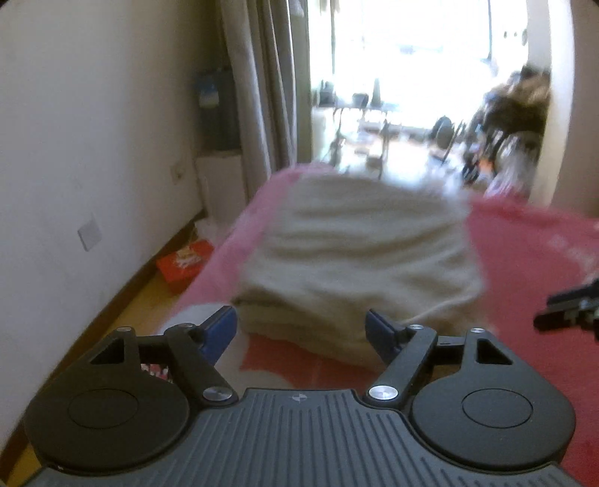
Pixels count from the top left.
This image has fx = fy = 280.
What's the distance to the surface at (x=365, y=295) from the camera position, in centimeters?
20.0 cm.
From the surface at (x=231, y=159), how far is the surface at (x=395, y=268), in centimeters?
106.6 cm.
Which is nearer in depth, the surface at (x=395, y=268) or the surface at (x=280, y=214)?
The surface at (x=395, y=268).
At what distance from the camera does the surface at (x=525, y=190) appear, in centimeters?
128.0 cm.
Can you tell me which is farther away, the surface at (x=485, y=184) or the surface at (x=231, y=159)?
The surface at (x=485, y=184).
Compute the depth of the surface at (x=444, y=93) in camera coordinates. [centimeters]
215.2 cm.
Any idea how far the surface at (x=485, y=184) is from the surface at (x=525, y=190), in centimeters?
28.2 cm.
